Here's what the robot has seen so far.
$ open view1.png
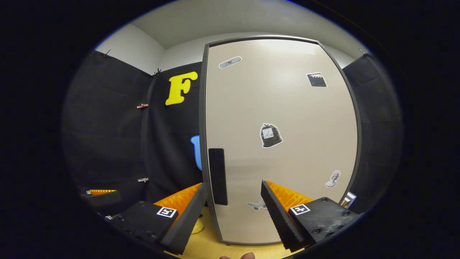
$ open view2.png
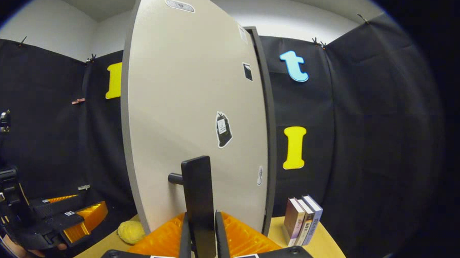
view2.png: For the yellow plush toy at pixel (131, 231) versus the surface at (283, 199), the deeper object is the surface at (283, 199).
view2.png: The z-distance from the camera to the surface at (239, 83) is 307 mm.
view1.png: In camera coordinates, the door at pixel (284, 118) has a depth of 189 mm.
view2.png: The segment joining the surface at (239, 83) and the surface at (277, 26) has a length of 1319 mm.
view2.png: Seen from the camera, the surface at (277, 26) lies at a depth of 1148 mm.
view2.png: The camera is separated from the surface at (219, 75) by 243 mm.
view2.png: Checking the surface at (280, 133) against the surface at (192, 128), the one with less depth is the surface at (192, 128).
